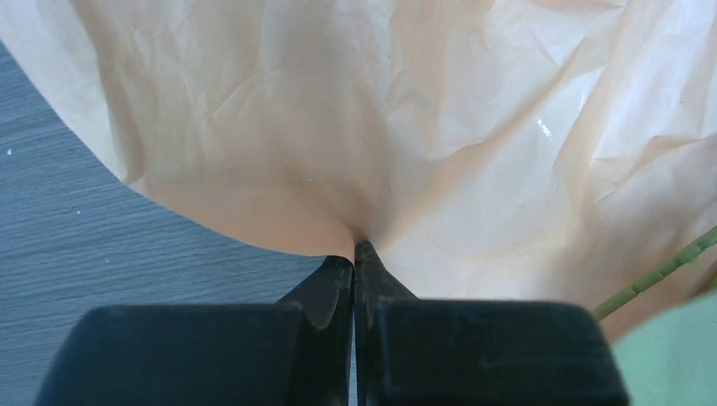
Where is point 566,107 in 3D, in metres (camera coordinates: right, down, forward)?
(0.089, -0.041, 0.154)

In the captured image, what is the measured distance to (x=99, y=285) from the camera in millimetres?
208

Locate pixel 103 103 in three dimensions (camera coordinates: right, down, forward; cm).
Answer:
(-12.0, -4.8, 17.0)

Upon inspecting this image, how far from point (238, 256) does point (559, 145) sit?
16.3 cm

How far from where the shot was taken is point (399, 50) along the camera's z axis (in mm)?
159

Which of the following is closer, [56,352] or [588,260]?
[588,260]

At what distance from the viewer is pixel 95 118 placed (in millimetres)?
173

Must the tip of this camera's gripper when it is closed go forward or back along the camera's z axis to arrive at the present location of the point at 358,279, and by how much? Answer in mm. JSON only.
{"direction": "back", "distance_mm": 48}

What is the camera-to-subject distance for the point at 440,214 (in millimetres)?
173

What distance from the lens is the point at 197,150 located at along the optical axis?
7.09 inches

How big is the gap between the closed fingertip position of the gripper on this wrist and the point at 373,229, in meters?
0.036

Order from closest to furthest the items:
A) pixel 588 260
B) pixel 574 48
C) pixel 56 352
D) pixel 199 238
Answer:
1. pixel 574 48
2. pixel 588 260
3. pixel 199 238
4. pixel 56 352

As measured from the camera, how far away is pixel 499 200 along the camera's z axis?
6.52 inches

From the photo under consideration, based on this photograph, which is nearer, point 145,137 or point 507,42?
point 507,42

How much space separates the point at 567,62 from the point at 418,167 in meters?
0.075

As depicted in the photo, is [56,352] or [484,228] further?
[56,352]

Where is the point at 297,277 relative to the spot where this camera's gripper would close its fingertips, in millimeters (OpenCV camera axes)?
(-30, 20, 42)

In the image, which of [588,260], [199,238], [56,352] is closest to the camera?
[588,260]

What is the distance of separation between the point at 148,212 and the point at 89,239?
0.139 feet

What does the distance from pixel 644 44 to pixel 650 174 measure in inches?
2.10

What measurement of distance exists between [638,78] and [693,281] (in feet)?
0.319

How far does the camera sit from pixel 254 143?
0.602 ft

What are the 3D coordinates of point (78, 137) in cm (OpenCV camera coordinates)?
(-14.2, -3.4, 18.3)

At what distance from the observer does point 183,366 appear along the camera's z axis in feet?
0.101

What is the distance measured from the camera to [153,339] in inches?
1.27

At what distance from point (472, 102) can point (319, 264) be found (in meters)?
0.106

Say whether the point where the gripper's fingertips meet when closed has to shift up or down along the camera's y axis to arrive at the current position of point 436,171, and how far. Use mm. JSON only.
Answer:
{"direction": "up", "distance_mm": 33}
